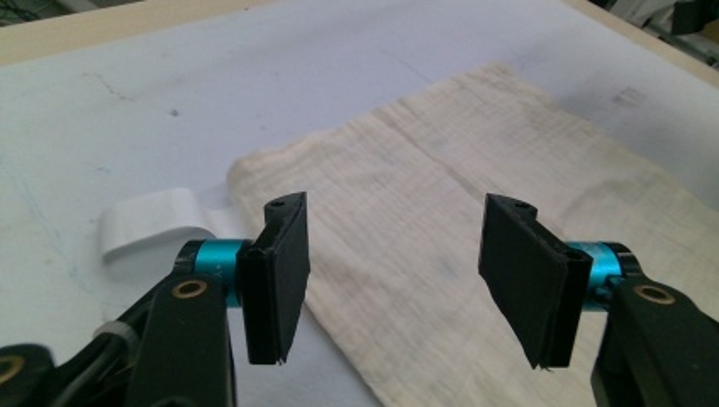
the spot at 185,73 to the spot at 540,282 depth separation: 191 mm
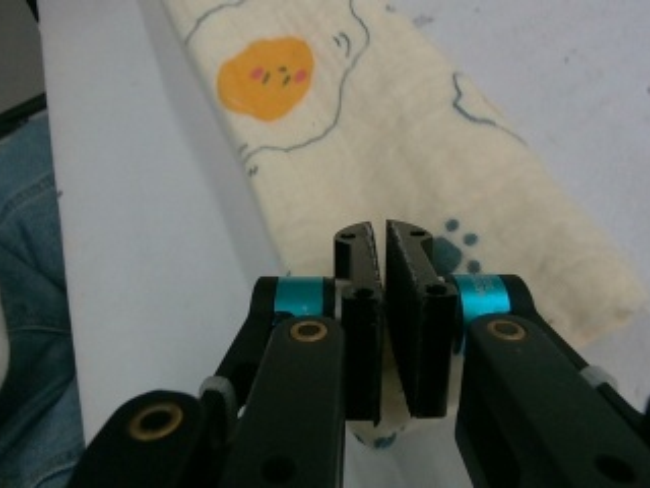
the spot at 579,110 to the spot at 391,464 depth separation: 30 mm
